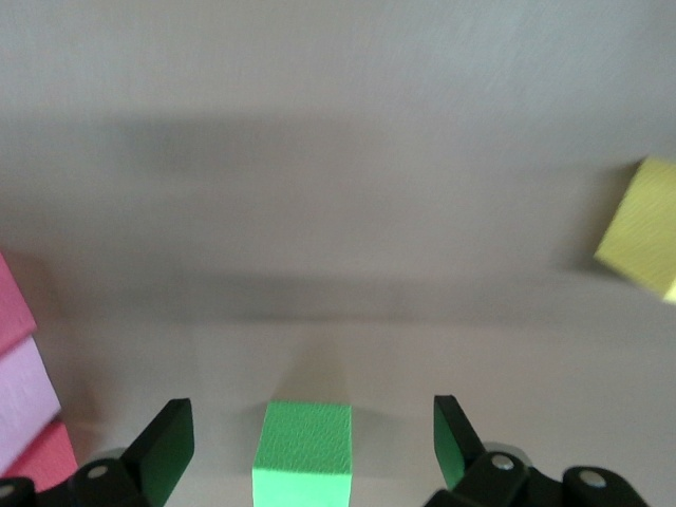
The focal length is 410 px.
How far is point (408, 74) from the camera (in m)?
0.22
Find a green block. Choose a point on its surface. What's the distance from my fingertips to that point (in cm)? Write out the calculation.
Where the fingertips would meet: at (313, 403), depth ≈ 16.4 cm
Green block: at (303, 449), depth ≈ 25.7 cm
Forward = object depth - fingertip depth = 25.7 - 16.4 = 9.3 cm
Right of the fingertips ≈ -1.3 cm
Down from the fingertips ≈ 6.3 cm
Total distance = √(forward² + right² + down²) = √(9.3² + (-1.3)² + 6.3²) = 11.3 cm
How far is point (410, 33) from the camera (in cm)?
20.8
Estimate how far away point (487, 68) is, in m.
0.21
